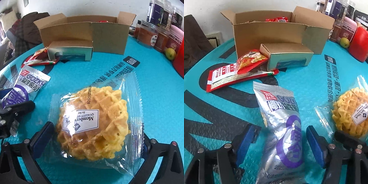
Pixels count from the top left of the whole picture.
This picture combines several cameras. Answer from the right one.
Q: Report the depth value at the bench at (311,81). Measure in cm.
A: Maybe 18.2 centimeters.
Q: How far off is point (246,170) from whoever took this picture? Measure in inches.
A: Approximately 3.4 inches.
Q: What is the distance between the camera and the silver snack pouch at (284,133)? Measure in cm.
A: Maybe 8.4 centimeters.
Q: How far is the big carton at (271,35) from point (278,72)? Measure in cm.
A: Looks like 7.7 centimeters.
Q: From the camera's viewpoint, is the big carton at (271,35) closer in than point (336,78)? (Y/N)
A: Y.
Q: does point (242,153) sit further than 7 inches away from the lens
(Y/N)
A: N.
